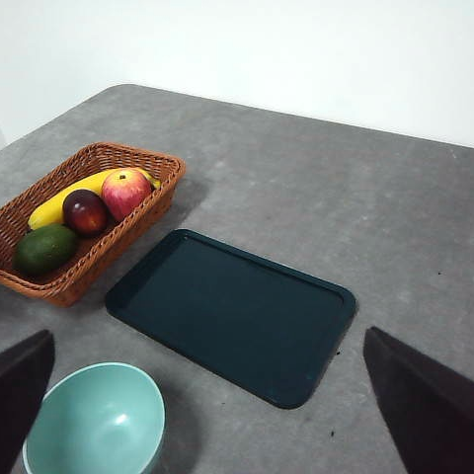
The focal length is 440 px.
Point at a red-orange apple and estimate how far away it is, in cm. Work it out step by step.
Location: (123, 191)
Endpoints: (107, 205), (143, 172)
Apparent size = √((143 - 107)² + (205 - 172)²) = 49 px
Real size ≈ 6.7 cm
Distance from the camera = focal length · real size / apparent size = 440 · 6.7 / 49 = 60.2 cm
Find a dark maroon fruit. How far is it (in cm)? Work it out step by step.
Location: (84, 209)
Endpoints: (68, 196), (102, 230)
Apparent size = √((102 - 68)² + (230 - 196)²) = 48 px
Real size ≈ 6.4 cm
Distance from the camera = focal length · real size / apparent size = 440 · 6.4 / 48 = 58.7 cm
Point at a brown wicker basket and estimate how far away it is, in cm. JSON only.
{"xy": [98, 268], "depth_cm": 56.1}
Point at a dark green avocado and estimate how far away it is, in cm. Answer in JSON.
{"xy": [45, 250], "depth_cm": 56.6}
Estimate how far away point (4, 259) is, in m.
0.60
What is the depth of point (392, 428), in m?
0.11
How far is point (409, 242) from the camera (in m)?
0.57
